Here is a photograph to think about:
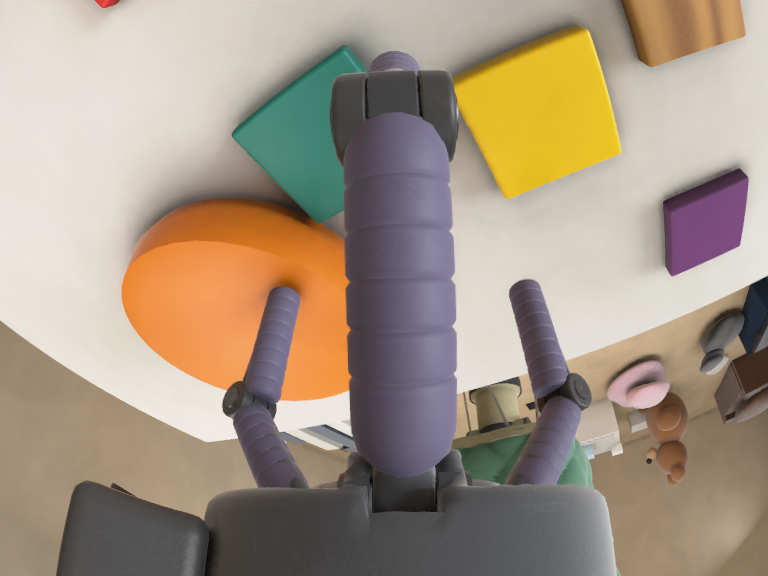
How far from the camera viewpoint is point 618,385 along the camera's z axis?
2.162 m

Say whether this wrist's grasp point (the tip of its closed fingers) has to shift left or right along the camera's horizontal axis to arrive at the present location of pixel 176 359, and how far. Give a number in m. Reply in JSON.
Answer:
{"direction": "left", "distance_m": 0.135}

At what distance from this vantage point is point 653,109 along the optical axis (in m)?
0.115

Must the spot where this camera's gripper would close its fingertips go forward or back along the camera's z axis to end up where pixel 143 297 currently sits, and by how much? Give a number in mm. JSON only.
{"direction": "forward", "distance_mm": 30}

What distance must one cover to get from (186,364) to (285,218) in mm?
125

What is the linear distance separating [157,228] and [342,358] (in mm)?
114

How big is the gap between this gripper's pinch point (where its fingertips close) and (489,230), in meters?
0.059

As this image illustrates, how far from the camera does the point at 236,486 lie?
2.501 meters

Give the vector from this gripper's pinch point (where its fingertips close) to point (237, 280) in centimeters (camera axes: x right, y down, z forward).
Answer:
(-6.8, 1.5, 1.8)

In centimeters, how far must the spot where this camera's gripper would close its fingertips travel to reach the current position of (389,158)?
9.1

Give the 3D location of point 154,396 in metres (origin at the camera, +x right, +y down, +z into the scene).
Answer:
(-0.253, 0.120, 0.349)

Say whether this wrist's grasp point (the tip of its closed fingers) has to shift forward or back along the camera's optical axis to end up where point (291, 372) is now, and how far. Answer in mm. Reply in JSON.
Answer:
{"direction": "forward", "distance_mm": 76}

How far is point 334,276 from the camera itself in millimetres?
159

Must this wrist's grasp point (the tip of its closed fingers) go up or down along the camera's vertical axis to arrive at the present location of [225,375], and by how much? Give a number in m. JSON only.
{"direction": "down", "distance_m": 0.073}

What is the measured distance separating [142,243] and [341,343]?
110mm

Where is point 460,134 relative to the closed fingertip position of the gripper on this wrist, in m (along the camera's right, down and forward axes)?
(0.023, -0.041, 0.004)

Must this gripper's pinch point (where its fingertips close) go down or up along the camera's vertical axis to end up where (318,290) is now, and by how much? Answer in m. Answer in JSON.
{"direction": "down", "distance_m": 0.019}

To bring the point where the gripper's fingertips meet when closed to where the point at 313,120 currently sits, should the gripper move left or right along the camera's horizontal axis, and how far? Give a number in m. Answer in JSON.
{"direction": "left", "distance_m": 0.031}

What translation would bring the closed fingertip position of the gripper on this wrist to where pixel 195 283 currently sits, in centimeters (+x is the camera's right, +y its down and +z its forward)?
(-9.0, 1.6, 2.0)

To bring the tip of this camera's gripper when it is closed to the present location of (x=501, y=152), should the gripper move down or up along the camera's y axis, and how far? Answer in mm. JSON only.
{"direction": "up", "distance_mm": 32}
